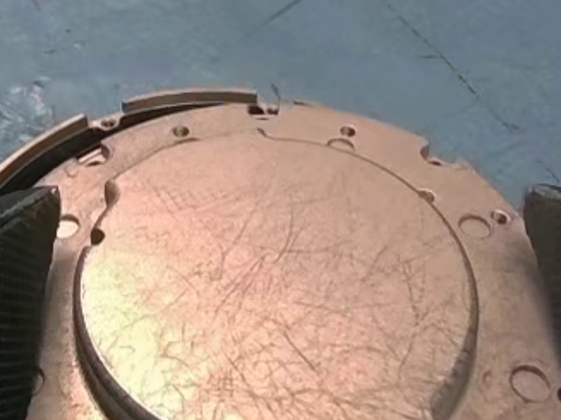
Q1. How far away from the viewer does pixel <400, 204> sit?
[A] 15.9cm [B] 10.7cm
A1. B

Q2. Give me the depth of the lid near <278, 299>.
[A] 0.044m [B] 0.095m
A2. B

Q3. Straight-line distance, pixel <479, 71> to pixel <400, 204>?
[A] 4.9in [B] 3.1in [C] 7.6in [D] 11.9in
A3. A

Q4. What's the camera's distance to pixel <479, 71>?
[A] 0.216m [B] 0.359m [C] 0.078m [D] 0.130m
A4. A

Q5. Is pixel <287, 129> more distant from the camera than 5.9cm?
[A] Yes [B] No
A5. A

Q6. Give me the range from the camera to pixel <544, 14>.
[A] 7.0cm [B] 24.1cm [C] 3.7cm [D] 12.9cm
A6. B

